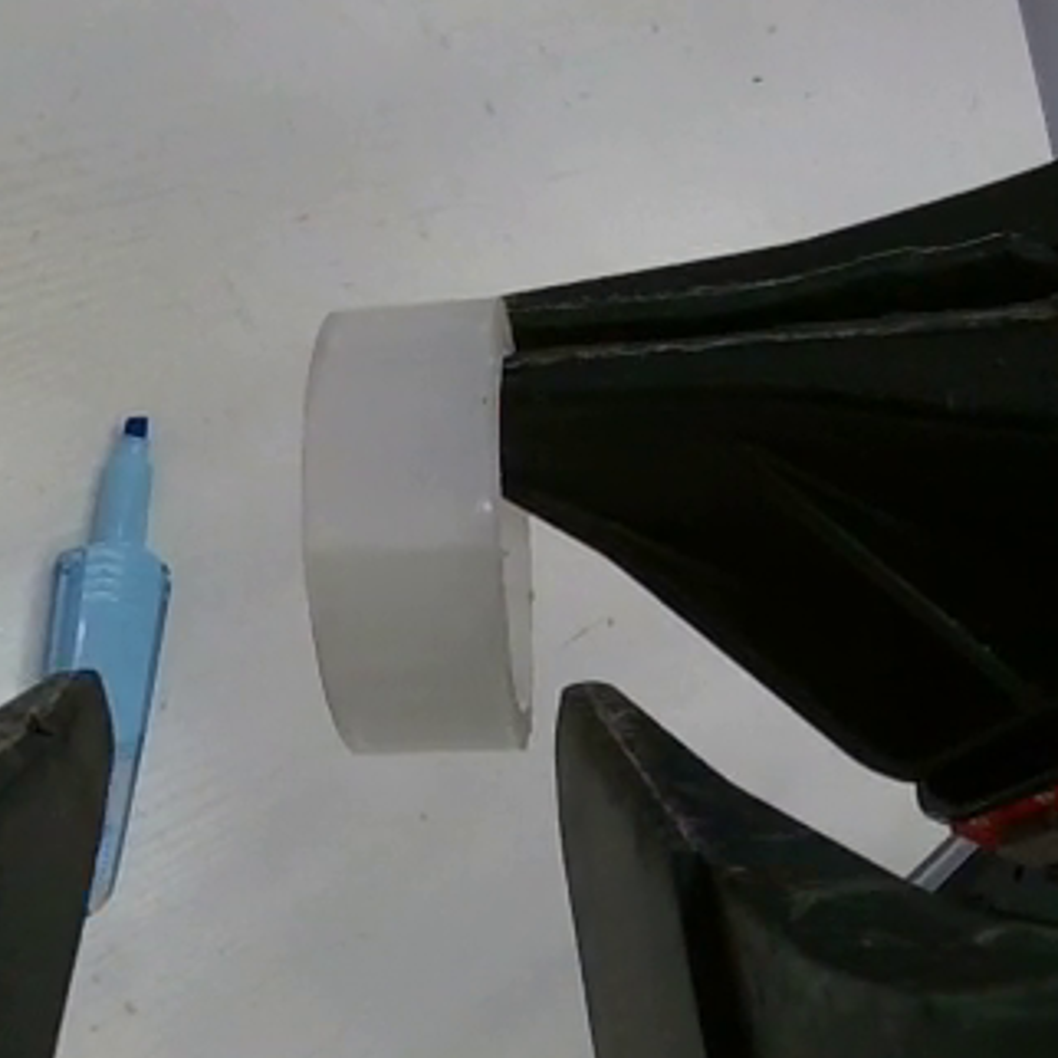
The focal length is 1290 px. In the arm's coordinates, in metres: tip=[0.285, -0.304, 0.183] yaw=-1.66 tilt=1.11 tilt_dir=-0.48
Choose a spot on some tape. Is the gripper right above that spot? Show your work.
Tape: pixel (415, 533)
Going straight down, the gripper lands at: (326, 705)
Offset right in the picture ≈ -0.004 m
Offset up in the picture ≈ 0.018 m
Picture right, in the arm's axes = (cos(yaw), sin(yaw)) = (cos(-1.66), sin(-1.66)) = (-0.089, -0.996)
Picture up, in the arm's axes = (-sin(yaw), cos(yaw)) = (0.996, -0.089)
Move = offset right × picture right + offset up × picture up = -0.004 × (-0.089, -0.996) + 0.018 × (0.996, -0.089) = (0.018, 0.002) m
Target = tip + move = (0.285, -0.304) + (0.018, 0.002) = (0.303, -0.302) m
Distance to move = √(0.018² + 0.002²) = 0.018 m
Lined up (within 0.02 m)? 0.018 < 0.02, so yes
